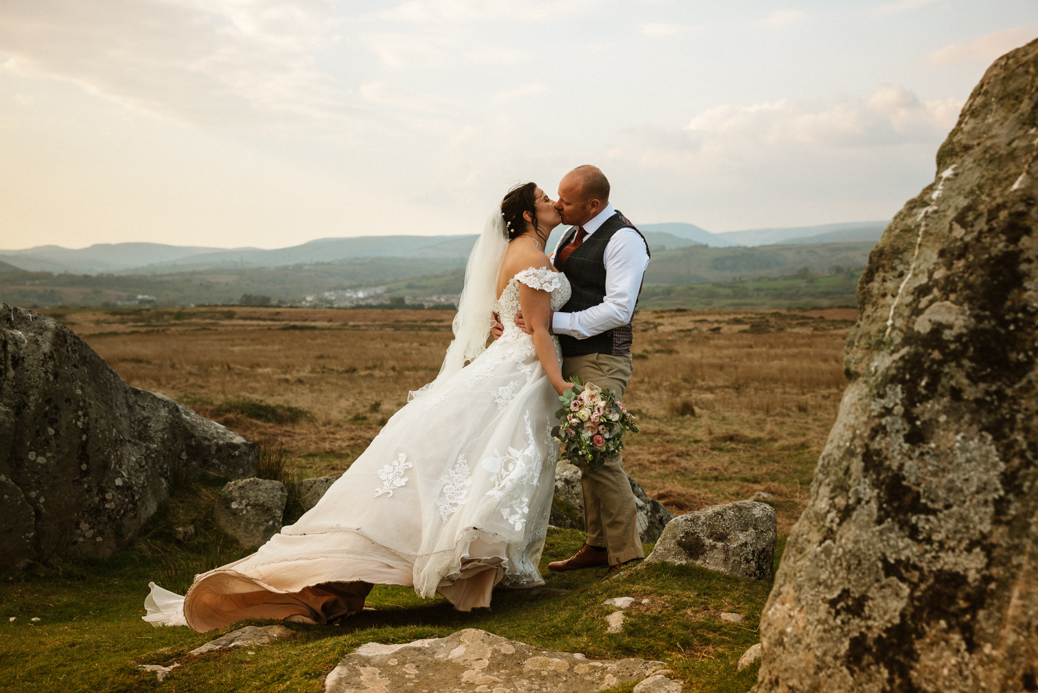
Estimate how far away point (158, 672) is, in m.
3.537
